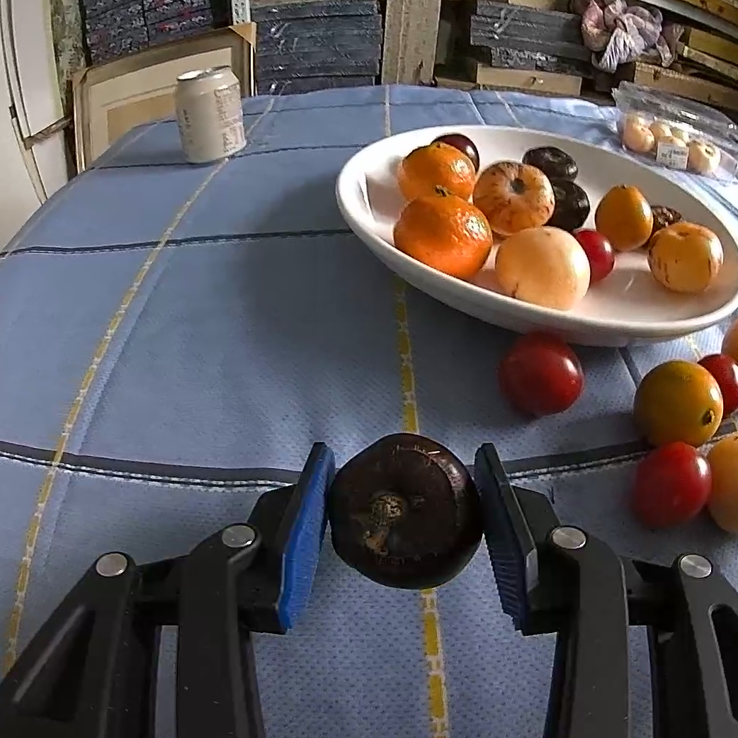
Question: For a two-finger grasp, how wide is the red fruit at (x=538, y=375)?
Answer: 32 millimeters

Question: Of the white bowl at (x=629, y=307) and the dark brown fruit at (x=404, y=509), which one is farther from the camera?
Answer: the white bowl

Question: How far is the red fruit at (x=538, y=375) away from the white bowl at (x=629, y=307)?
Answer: 91 millimeters

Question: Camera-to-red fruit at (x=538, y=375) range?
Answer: 156 millimeters

